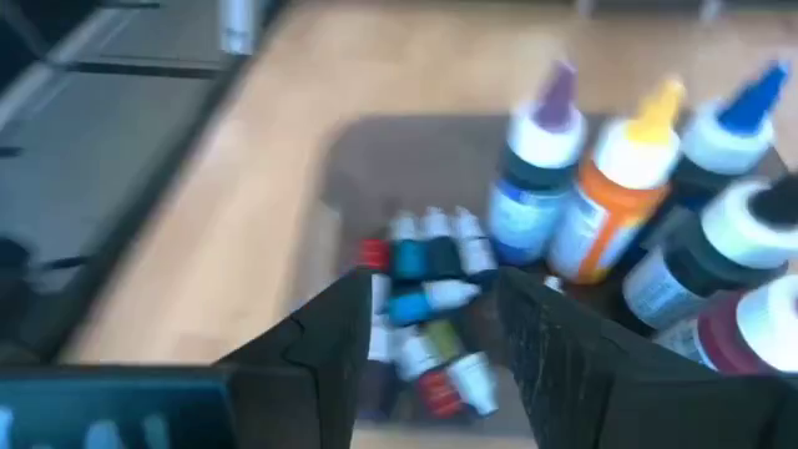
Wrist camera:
the small red-labelled bottle @ [738, 338] left or right of hand: right
the white cap @ [768, 304] lateral side vs the fingertips: right
Cam-frame end effector up/down to face the small red-labelled bottle @ [738, 338]: down
